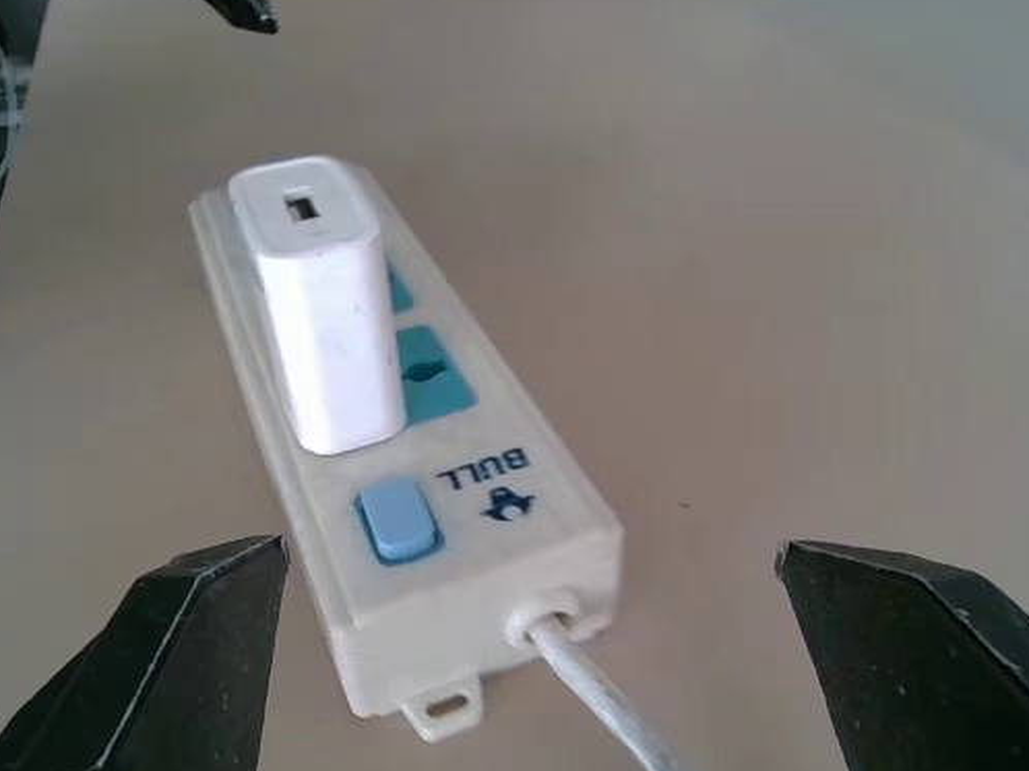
Q1. Does the light blue switch at <393, 507> fit in 3 cm of space side to side? (Y/N)
A1. Y

